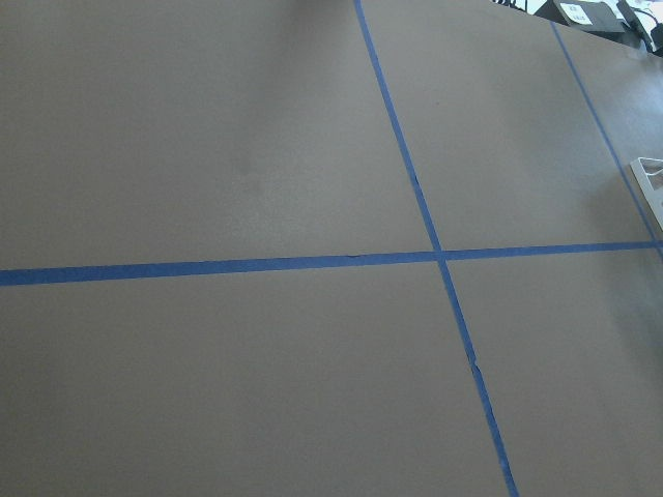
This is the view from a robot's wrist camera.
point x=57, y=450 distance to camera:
26.2cm
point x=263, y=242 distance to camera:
37.4cm
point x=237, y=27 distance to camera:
45.3cm
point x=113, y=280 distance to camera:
31.2cm
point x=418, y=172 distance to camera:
48.8cm
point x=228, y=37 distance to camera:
44.2cm
